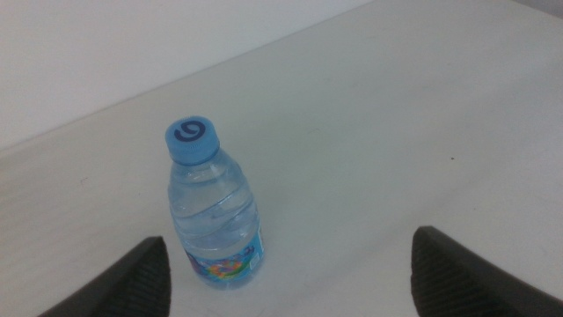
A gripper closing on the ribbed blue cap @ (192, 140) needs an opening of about 3 cm.
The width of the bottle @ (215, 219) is 6 cm.
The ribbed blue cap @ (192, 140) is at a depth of 25 cm.
